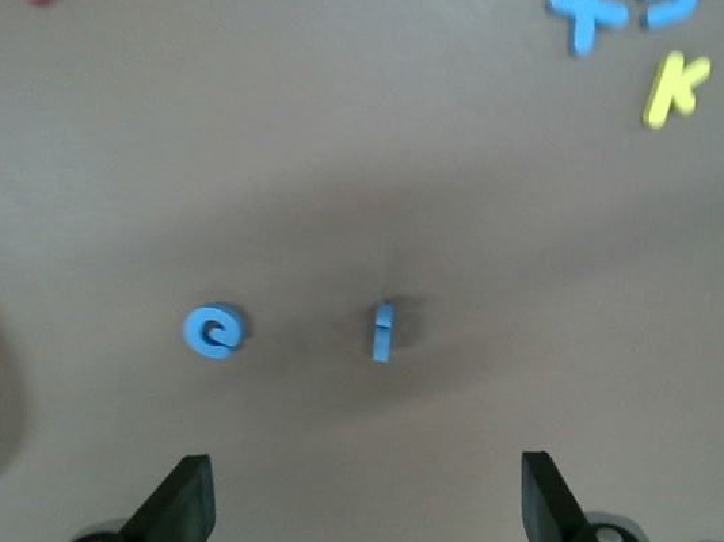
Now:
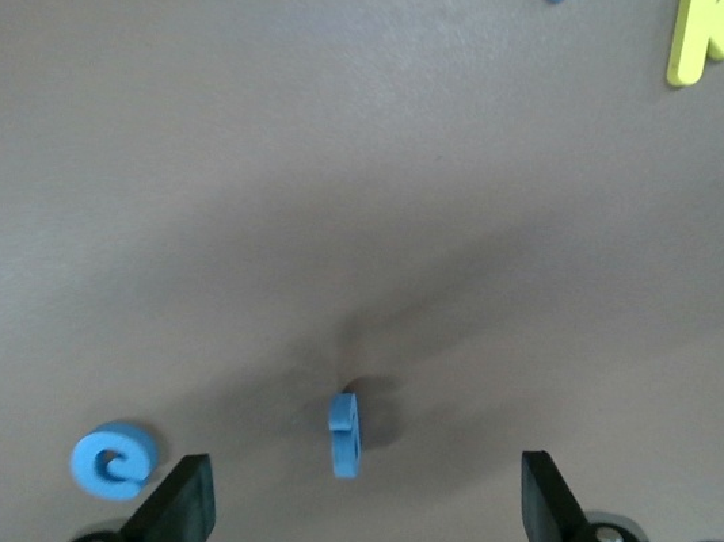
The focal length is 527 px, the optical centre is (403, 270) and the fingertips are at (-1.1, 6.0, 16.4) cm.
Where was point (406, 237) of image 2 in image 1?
[444, 202]
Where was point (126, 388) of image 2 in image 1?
[230, 278]
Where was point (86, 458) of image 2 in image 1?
[194, 324]
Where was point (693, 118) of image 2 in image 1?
[656, 149]
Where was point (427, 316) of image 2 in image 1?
[453, 259]
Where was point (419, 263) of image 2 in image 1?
[451, 221]
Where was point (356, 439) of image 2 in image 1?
[391, 337]
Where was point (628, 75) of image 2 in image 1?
[616, 113]
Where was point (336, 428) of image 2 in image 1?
[379, 324]
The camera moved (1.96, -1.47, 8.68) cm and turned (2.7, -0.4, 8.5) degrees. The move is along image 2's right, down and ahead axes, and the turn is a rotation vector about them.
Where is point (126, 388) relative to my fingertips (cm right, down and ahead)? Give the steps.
Same point in image 1: (230, 278)
Lens distortion: small
Without the rotation = (230, 278) rotated by (-2.7, 0.4, -8.5) degrees = (238, 328)
Parallax in x = 238 - 126 = 112 px
Pixels from centre = 238 - 403 = -165 px
Depth = (focal length * move right - pixels from centre * move ahead) / parallax = (527 * 1.96 - (-165) * 8.68) / 112 = (1032.92 - (-1432.2)) / 112 = 2465.12 / 112 = 22.0 cm
Right of the camera ≈ -11.7 cm
Down from the camera ≈ 5.0 cm
From the fingertips = (right, down, depth) - fingertips = (-11.7, 5.0, 22.0) - (-1.1, 6.0, 16.4) = (-10.6, -1.0, 5.6) cm
Between the fingers? no
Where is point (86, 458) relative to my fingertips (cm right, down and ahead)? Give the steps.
Same point in image 1: (194, 324)
Lens distortion: small
Without the rotation = (194, 324) rotated by (-2.7, 0.4, -8.5) degrees = (209, 379)
Parallax in x = 209 - 86 = 123 px
Pixels from centre = 209 - 403 = -194 px
Depth = (focal length * move right - pixels from centre * move ahead) / parallax = (527 * 1.96 - (-194) * 8.68) / 123 = (1032.92 - (-1683.92)) / 123 = 2716.84 / 123 = 22.1 cm
Right of the camera ≈ -13.5 cm
Down from the camera ≈ 8.0 cm
From the fingertips = (right, down, depth) - fingertips = (-13.5, 8.0, 22.1) - (-1.1, 6.0, 16.4) = (-12.4, 2.0, 5.7) cm
Between the fingers? no
